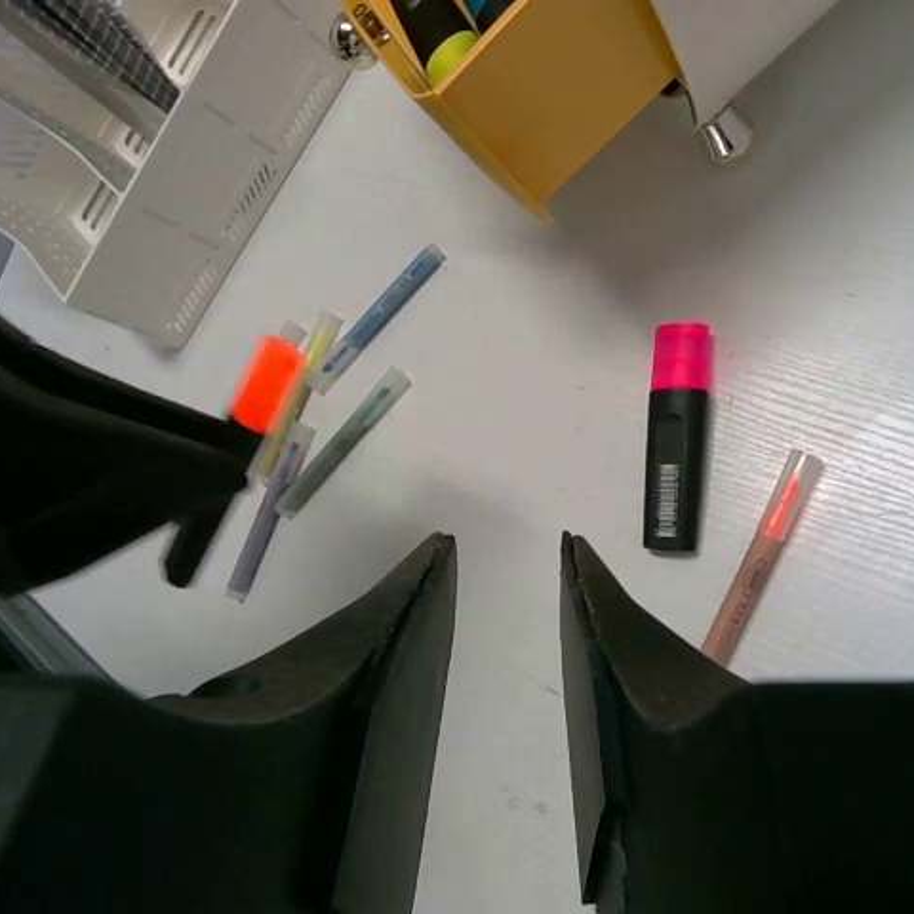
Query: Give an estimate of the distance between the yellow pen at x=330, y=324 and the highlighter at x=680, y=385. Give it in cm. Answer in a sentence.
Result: In the real scene, the yellow pen at x=330, y=324 and the highlighter at x=680, y=385 are separated by 25.5 cm, point to point.
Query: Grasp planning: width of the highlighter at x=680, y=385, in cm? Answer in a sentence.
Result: Edge to edge, the highlighter at x=680, y=385 spans 2.6 cm.
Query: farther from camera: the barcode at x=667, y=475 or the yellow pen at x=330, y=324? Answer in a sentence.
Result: Checking the barcode at x=667, y=475 against the yellow pen at x=330, y=324, the farther from the camera turns out to be the yellow pen.
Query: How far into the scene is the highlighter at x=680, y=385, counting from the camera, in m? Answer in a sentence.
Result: The z-distance from the camera to the highlighter at x=680, y=385 is 0.337 m.
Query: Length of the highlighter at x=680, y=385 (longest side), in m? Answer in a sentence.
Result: End to end, the highlighter at x=680, y=385 spans about 0.104 m.
